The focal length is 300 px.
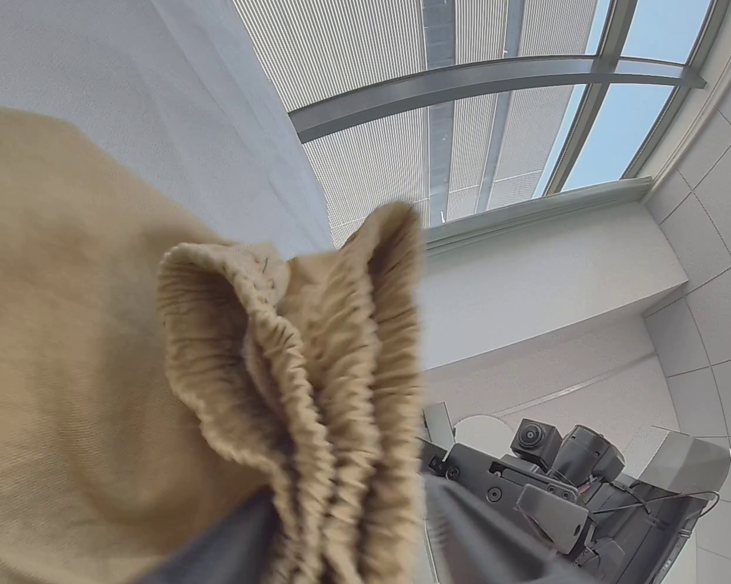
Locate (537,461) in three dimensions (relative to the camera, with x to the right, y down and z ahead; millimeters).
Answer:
(129, 121, 186)

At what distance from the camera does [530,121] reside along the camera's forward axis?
1453mm

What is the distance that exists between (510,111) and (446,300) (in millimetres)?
1167

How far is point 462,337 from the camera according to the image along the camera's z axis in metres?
1.886

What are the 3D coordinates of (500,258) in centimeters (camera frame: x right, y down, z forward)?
(91.2, -23.8, 198.7)

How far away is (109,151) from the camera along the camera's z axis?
0.502ft

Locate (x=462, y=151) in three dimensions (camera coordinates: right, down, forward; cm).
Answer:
(51.2, -75.1, 152.7)

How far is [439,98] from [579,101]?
0.968 metres

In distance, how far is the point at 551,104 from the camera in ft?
4.527

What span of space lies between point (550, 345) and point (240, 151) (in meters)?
2.603

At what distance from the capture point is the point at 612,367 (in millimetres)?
2254

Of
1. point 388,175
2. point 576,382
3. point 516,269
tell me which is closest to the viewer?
point 388,175

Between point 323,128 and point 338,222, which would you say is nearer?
point 323,128

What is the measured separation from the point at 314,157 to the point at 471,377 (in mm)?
2010

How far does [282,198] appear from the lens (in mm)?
580

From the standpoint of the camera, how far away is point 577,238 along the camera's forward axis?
6.423 ft

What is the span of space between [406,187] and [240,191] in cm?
142.5

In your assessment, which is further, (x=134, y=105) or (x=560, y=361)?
(x=560, y=361)

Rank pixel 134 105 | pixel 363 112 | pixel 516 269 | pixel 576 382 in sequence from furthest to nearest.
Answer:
1. pixel 576 382
2. pixel 516 269
3. pixel 363 112
4. pixel 134 105

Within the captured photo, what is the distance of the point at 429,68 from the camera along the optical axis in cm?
115.8

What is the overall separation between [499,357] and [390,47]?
1.991 metres

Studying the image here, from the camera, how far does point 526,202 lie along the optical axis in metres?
1.898
